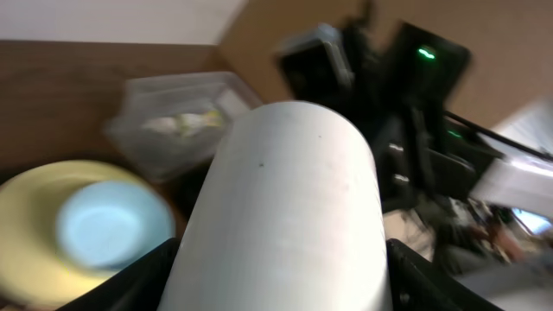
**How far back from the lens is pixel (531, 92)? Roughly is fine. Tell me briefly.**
It's about 717 millimetres away.

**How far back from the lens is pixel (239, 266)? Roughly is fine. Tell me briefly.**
Close to 66 millimetres.

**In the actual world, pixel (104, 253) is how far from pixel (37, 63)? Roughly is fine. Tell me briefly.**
roughly 347 millimetres

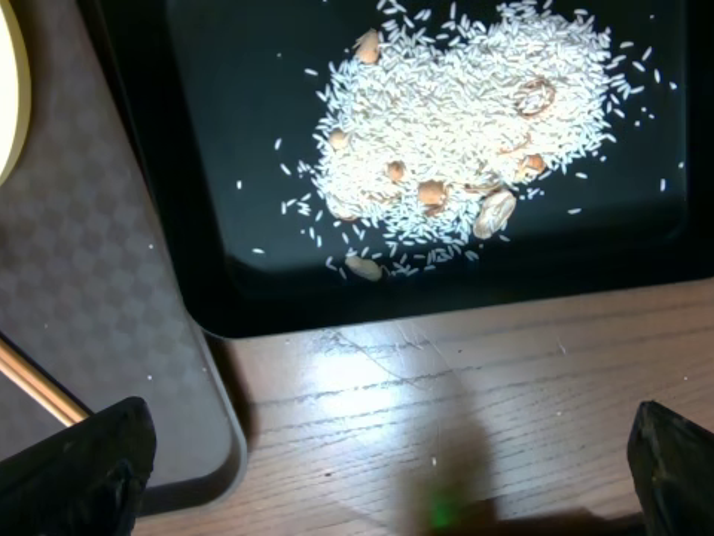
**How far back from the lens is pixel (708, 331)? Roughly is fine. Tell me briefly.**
It's about 257 millimetres away.

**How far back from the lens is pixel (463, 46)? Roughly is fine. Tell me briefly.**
Close to 230 millimetres.

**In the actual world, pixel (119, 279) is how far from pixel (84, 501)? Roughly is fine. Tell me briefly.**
roughly 234 millimetres

